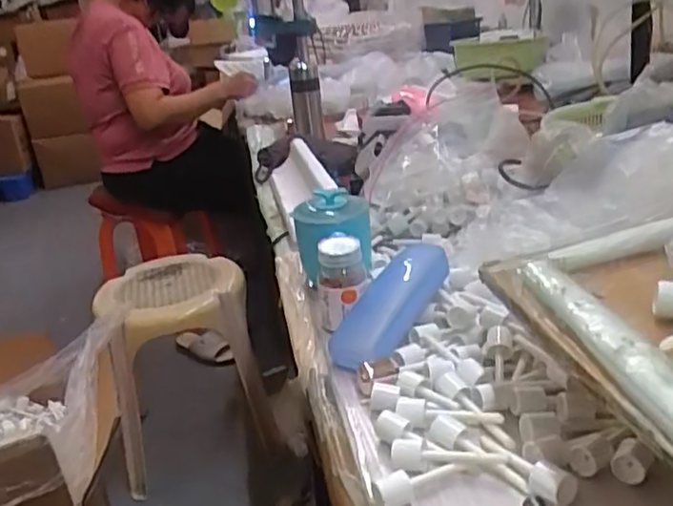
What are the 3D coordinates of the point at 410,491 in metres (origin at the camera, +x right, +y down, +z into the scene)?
(0.046, 0.149, 0.401)

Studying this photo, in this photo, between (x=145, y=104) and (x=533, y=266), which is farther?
(x=145, y=104)

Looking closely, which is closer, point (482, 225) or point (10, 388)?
point (482, 225)

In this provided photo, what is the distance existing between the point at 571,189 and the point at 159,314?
0.964m

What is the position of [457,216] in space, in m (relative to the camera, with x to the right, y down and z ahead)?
(0.142, -0.043, 0.750)

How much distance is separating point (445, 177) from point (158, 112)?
1.530 meters

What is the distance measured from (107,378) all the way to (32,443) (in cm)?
20.9

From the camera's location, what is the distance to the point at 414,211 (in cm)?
77.9

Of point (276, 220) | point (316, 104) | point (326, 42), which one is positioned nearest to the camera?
point (276, 220)

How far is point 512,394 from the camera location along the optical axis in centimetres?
47.0

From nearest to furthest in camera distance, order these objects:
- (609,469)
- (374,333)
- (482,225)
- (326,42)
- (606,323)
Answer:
1. (606,323)
2. (609,469)
3. (374,333)
4. (482,225)
5. (326,42)

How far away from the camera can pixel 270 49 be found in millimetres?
2419

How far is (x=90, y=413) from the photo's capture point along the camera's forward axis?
1067mm

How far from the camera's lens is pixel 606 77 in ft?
4.610

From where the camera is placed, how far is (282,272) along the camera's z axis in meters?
0.736

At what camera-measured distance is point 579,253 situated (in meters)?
0.451

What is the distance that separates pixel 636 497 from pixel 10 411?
1133 mm

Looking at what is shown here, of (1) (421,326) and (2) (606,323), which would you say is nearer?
(2) (606,323)

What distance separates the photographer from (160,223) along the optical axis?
200.3 cm

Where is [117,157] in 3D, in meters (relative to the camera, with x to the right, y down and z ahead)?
(-0.711, -0.311, 2.074)

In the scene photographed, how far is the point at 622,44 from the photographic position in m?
1.377

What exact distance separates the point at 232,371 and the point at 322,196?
1.341 meters

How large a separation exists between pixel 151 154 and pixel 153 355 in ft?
2.118
